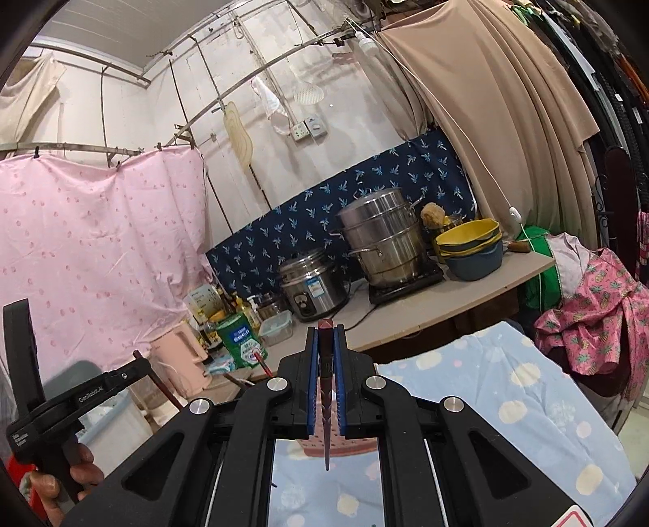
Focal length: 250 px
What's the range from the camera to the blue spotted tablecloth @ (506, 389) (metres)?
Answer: 0.316
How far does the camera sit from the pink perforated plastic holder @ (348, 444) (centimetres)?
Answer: 34.9
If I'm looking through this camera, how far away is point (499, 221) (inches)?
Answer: 36.6
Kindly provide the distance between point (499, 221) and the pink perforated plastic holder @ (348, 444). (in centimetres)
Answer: 108.1
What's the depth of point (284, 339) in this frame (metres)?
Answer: 0.968
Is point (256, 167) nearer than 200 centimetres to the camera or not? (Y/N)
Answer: Y.
